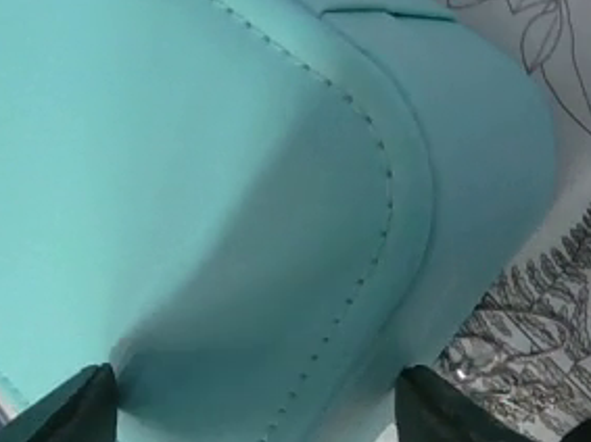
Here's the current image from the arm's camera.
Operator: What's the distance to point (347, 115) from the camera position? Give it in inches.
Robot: The depth is 4.4 in.
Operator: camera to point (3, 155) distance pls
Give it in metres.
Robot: Roughly 0.154 m from the viewpoint.
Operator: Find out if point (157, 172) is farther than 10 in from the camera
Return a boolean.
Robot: False
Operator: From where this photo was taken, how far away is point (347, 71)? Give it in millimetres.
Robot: Its depth is about 111 mm.
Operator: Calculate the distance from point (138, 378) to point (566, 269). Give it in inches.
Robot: I'd say 3.2 in.
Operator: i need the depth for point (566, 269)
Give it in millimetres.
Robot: It's 155 mm away.
